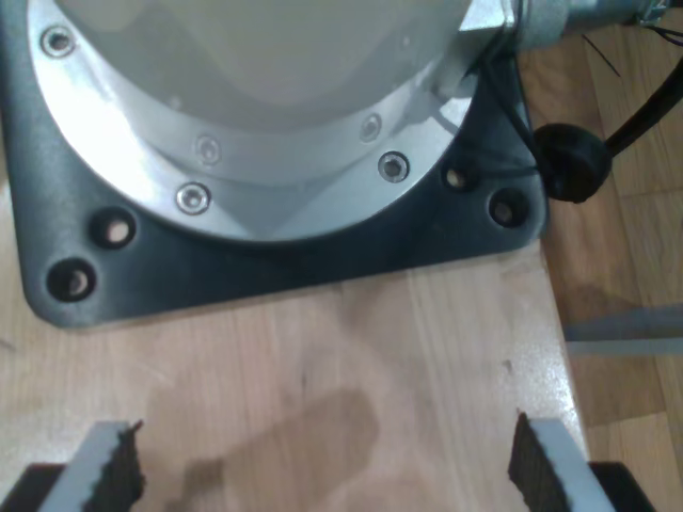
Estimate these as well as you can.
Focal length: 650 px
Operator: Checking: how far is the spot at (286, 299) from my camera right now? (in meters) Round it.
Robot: 0.19 meters or so.
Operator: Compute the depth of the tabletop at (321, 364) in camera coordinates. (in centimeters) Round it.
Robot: Maybe 19 centimeters.
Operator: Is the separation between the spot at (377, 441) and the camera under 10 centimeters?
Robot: no
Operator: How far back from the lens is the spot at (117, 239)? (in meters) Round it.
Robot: Its depth is about 0.18 meters.
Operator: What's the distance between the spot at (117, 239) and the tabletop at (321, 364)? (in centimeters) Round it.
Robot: Just about 7 centimeters.
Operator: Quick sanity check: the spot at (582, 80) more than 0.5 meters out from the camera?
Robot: yes
